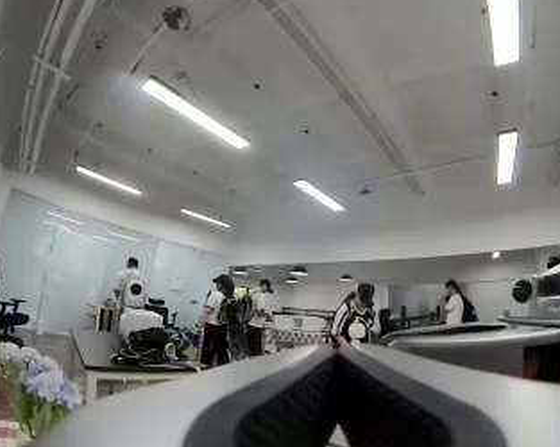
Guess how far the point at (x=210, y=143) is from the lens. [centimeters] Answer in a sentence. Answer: The point at (x=210, y=143) is at a depth of 427.6cm.
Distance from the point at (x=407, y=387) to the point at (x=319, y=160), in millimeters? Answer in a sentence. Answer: The Euclidean distance from the point at (x=319, y=160) to the point at (x=407, y=387) measures 4435mm.
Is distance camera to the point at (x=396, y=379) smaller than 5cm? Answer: no
